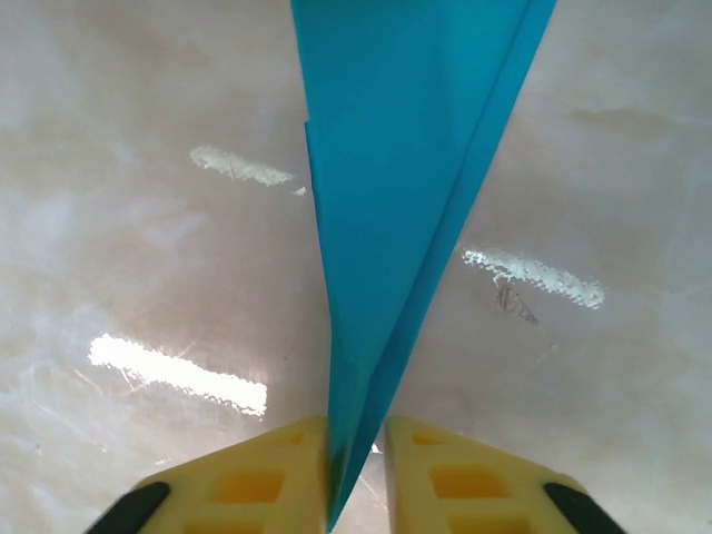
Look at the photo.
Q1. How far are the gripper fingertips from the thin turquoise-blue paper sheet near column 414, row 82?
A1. roughly 7.6 cm

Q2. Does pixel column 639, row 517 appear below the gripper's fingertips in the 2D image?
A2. yes

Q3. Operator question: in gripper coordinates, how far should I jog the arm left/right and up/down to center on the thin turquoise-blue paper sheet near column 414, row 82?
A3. right 1.2 cm, up 6.8 cm

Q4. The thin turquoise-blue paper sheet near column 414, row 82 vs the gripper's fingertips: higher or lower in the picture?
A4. higher

